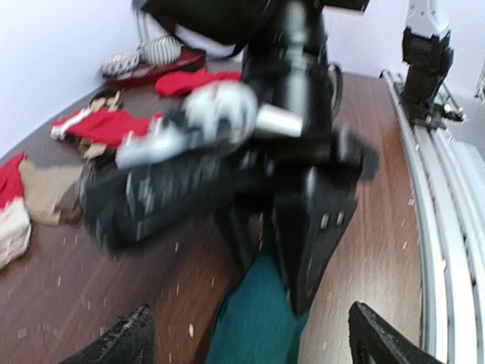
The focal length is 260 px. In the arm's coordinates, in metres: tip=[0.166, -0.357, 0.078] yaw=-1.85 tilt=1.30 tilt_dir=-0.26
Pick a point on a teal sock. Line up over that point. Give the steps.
Teal sock: at (258, 318)
Where the gripper would land: (254, 335)
Gap right in the image ≈ 0.001 m
Gap up in the image ≈ 0.009 m
Image right, in the arm's axes = (cos(yaw), sin(yaw)) = (cos(-1.85), sin(-1.85)) = (-0.276, -0.961)
Image up, in the arm's axes = (-sin(yaw), cos(yaw)) = (0.961, -0.276)
Move = gap right * image right + gap up * image up = 0.001 * (-0.276, -0.961) + 0.009 * (0.961, -0.276) = (0.008, -0.003) m
Target = tip + move = (0.166, -0.357) + (0.008, -0.003) = (0.174, -0.360) m
Distance to move = sqrt(0.008^2 + (-0.003)^2) = 0.009 m
Lined up to begin with (within 0.02 m)? 0.009 < 0.02, so yes
